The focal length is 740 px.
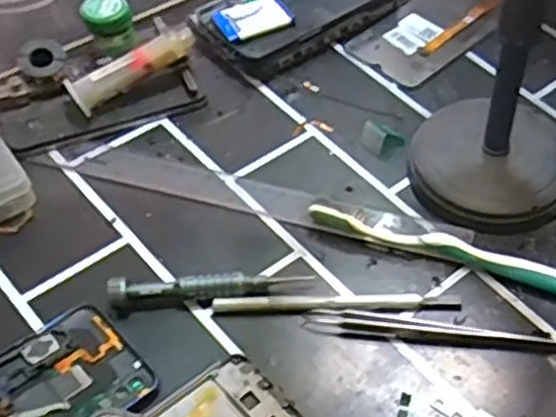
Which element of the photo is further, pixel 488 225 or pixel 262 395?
pixel 488 225

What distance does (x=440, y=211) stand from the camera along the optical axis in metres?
0.454

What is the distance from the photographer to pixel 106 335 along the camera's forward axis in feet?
1.389

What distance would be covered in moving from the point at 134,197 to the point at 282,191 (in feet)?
0.298

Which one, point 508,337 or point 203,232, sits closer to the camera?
point 508,337

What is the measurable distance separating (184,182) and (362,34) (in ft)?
0.618

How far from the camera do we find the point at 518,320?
405mm

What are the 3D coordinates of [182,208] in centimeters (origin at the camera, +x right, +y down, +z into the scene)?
(-5.6, 0.2, 48.1)

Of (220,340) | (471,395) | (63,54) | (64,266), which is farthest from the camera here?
(63,54)

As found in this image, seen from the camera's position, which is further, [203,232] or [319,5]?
[319,5]

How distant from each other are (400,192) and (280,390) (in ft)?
0.514

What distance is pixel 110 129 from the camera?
0.529 metres

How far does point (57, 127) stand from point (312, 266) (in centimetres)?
20.3

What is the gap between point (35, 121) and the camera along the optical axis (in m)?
0.532

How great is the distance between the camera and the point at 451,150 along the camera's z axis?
1.538ft

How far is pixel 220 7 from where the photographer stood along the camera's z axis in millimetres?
576

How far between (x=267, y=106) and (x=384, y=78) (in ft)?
0.285

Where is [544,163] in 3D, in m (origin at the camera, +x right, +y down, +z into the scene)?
(0.169, -0.029, 0.454)

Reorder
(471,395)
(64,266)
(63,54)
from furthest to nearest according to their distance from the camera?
1. (63,54)
2. (64,266)
3. (471,395)

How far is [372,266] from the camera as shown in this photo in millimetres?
440

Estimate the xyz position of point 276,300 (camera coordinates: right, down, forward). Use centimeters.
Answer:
(0.1, 5.3, 42.2)

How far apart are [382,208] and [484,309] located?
9.5 centimetres

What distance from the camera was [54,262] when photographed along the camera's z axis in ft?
1.522
